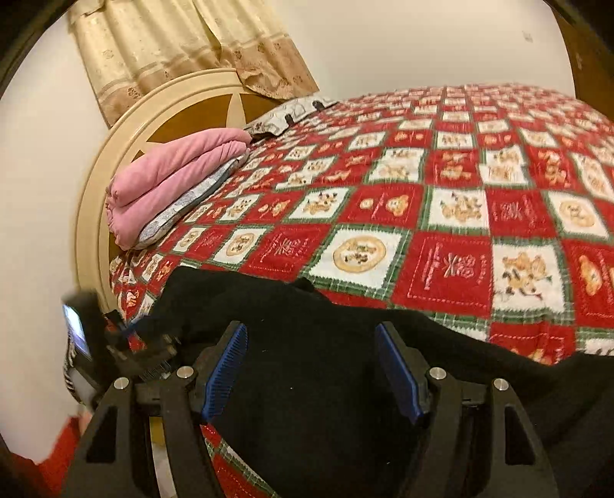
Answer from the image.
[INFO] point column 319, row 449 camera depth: 110 mm
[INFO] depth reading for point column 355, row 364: 146 mm
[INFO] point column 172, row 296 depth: 286 mm
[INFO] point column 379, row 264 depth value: 217 mm
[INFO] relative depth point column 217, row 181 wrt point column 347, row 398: 560 mm
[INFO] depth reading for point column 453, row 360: 116 mm
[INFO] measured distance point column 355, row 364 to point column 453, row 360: 66 mm
